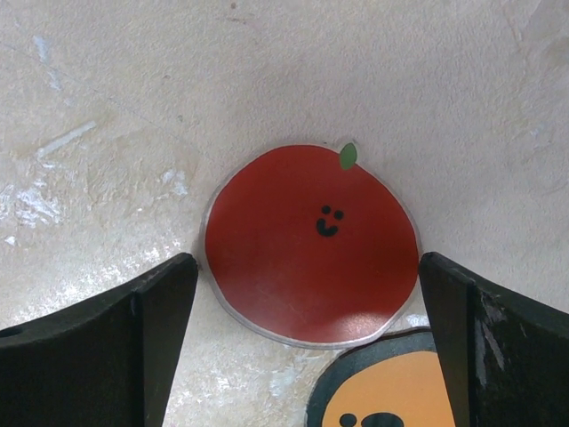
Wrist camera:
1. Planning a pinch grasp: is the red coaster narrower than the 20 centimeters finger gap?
yes
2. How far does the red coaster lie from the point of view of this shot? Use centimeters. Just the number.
14.8
